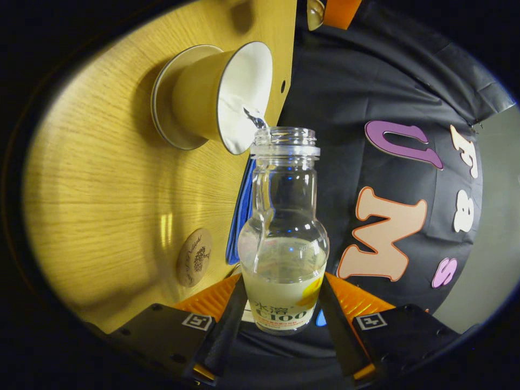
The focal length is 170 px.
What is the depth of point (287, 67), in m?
0.450
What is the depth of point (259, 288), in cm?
9.9
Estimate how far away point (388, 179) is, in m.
0.544
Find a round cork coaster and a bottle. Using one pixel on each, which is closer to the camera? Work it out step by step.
Round cork coaster: at (194, 253), depth: about 18.5 cm
Bottle: at (283, 237), depth: about 9.7 cm
Depths: 9.7 < 18.5
Answer: bottle
